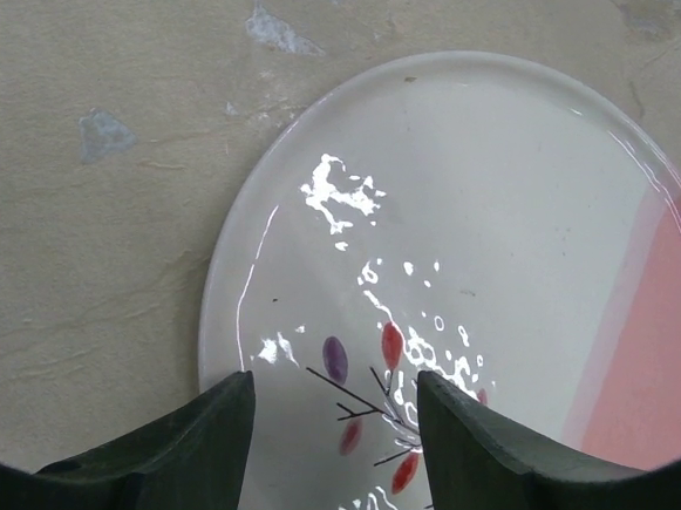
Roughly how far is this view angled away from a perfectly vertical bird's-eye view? 18°
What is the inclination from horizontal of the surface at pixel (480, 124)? 1°
